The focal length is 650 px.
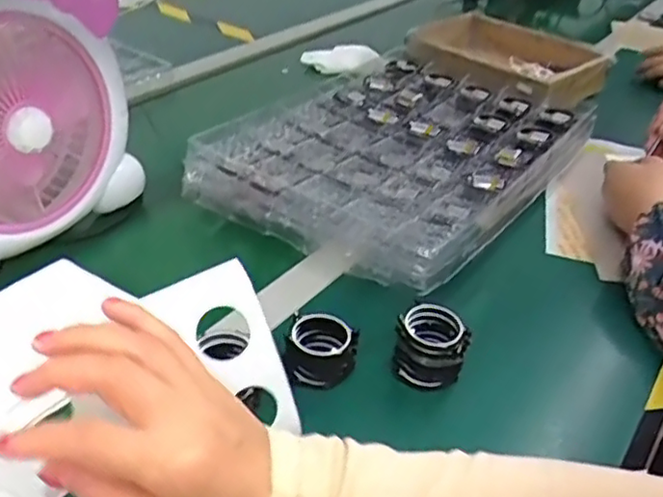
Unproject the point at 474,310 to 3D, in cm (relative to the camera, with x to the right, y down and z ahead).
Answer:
(13.9, 6.0, 63.2)

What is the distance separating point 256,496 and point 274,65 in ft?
3.123

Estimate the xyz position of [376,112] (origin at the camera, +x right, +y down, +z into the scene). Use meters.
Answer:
(0.058, -0.178, 0.850)

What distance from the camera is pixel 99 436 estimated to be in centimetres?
26.3

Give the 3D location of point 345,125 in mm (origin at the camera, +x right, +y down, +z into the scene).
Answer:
(18, -155, 822)

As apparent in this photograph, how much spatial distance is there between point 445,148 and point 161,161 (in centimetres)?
55.7

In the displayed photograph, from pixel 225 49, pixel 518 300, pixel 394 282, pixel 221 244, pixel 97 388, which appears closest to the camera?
pixel 97 388

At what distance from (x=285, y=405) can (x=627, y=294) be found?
0.421 metres

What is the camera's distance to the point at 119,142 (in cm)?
67.8

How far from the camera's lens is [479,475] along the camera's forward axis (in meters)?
0.337

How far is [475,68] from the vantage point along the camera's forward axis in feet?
3.358

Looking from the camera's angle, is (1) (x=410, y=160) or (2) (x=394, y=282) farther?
(1) (x=410, y=160)

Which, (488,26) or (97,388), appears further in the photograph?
(488,26)

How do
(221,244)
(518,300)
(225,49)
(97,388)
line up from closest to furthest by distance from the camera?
(97,388) < (518,300) < (221,244) < (225,49)

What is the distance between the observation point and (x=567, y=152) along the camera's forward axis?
849 mm

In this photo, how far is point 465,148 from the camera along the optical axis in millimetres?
790

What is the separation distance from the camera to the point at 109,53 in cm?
63.8

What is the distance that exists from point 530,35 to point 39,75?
93.4cm

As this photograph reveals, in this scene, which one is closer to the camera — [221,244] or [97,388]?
[97,388]

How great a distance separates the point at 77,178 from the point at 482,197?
1.383 ft

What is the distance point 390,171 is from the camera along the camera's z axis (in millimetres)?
716

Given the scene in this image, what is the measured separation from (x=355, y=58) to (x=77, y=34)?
0.609 meters

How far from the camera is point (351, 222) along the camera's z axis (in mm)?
602
